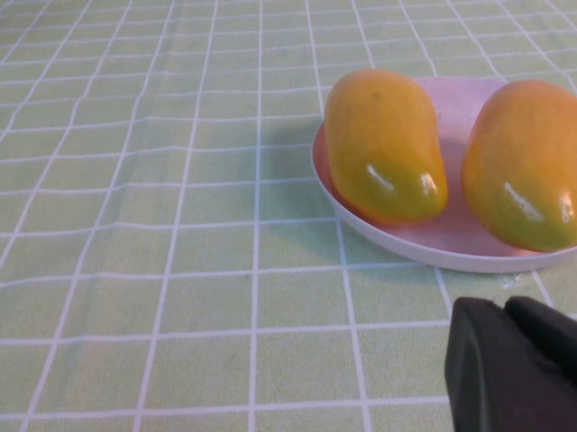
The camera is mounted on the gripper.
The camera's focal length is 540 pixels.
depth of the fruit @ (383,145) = 28.3 centimetres
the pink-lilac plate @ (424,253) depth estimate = 27.4 centimetres
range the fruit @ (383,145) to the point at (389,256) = 6.0 centimetres
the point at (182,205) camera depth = 33.6 centimetres
